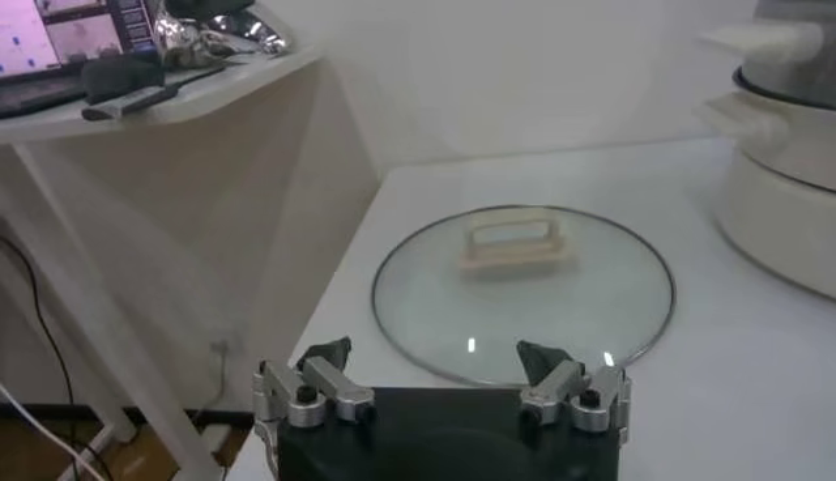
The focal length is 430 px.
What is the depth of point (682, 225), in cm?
44.8
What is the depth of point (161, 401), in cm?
96.4
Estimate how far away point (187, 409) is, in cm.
122.5
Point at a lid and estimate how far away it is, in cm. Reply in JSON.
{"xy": [510, 275], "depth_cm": 42.2}
